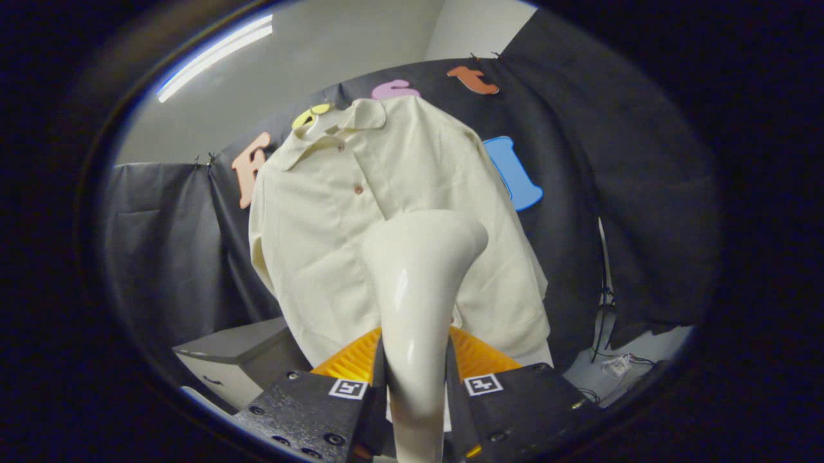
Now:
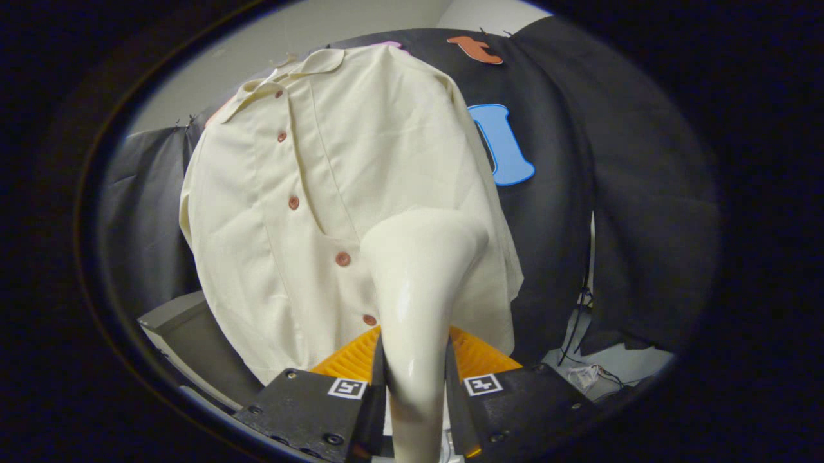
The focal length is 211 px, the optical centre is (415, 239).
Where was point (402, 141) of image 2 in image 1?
[455, 192]
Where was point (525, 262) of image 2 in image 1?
[548, 270]
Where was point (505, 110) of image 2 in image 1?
[510, 142]
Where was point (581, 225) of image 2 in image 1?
[591, 232]
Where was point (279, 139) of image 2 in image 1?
[357, 191]
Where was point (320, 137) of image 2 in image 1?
[392, 191]
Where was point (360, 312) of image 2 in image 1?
hidden
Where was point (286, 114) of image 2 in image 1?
[358, 169]
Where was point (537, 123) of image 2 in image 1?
[538, 148]
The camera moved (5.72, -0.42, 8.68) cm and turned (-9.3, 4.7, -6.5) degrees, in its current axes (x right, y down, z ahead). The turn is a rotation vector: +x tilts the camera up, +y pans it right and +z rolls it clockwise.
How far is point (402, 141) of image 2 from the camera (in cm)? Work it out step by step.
In image 1: (455, 192)
Lens distortion: too large to triangulate
Depth by eye ≈ 19.2 cm
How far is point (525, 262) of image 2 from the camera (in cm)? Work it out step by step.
In image 1: (548, 270)
Lens distortion: too large to triangulate
Depth by eye ≈ 56.3 cm
